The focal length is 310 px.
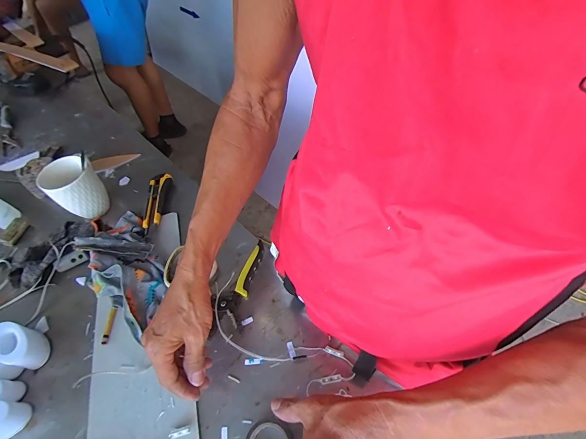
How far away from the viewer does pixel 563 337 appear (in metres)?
0.264

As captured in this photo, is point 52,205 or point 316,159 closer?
point 316,159

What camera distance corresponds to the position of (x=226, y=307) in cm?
46.9

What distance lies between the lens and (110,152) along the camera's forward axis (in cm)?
71.7

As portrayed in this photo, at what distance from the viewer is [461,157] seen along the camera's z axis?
18.1 cm

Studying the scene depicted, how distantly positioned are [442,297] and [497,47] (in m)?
0.174

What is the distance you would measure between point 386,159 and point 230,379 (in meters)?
0.363

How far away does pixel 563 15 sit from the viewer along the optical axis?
0.385 ft

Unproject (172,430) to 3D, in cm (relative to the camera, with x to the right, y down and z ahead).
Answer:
(-15.0, 26.3, 38.2)

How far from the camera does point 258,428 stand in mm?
372

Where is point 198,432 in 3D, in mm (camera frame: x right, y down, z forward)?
(-117, 265, 382)

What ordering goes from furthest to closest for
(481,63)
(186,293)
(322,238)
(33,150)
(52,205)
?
(33,150)
(52,205)
(186,293)
(322,238)
(481,63)

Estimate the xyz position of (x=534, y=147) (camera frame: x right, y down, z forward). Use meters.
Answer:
(0.120, -0.035, 0.152)

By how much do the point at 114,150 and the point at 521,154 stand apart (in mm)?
791

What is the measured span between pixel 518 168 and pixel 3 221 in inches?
31.29

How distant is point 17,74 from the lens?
91.2 cm

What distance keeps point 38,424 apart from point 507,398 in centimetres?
55.3

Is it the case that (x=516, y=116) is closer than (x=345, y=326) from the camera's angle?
Yes

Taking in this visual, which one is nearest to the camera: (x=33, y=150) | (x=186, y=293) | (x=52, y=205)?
(x=186, y=293)

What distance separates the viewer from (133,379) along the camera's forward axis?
16.49 inches

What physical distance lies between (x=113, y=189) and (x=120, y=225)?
0.391ft

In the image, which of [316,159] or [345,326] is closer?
[316,159]

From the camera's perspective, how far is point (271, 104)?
1.282 feet
